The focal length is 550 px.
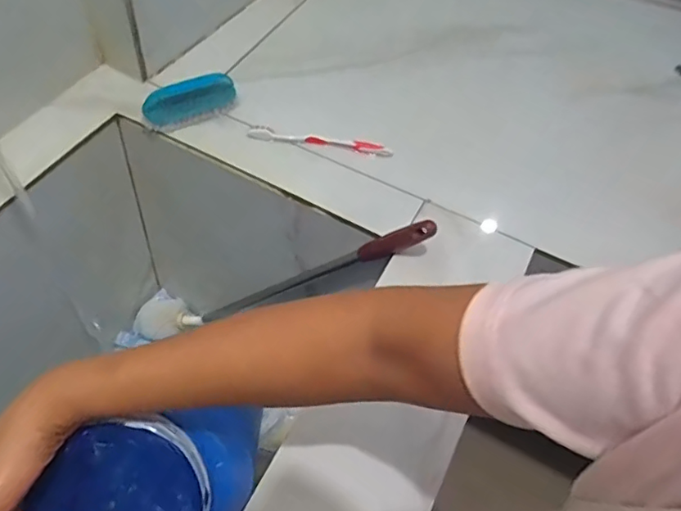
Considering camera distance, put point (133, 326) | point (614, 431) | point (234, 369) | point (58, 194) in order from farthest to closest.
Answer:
point (133, 326) → point (58, 194) → point (234, 369) → point (614, 431)

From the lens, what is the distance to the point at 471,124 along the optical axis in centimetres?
90.6

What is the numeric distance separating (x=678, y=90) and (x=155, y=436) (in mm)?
857

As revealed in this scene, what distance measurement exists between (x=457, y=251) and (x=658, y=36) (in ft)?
2.328

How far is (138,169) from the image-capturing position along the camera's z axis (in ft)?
2.531

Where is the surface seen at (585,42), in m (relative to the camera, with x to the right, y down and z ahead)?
(0.461, -0.406, 1.096)

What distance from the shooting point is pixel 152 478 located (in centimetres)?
35.8

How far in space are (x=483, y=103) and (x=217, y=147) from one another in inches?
17.34

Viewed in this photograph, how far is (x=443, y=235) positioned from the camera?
63.8cm

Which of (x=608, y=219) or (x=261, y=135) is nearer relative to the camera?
(x=261, y=135)

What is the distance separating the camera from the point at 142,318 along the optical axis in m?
0.913

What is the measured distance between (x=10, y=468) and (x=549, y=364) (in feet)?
0.983

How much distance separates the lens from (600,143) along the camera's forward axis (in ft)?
2.920

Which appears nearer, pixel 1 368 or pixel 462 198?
pixel 1 368

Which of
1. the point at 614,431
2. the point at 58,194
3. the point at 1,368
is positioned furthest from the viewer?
the point at 58,194

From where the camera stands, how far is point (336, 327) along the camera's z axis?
0.320 metres

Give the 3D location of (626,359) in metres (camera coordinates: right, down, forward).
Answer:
(0.111, 0.041, 0.229)

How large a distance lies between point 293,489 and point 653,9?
1014 mm

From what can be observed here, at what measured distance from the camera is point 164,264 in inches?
36.16

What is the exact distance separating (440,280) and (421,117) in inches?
13.92

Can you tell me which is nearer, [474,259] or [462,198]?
[474,259]

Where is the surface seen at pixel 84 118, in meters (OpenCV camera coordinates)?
(-0.345, -0.185, 0.699)

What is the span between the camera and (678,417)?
0.716 feet
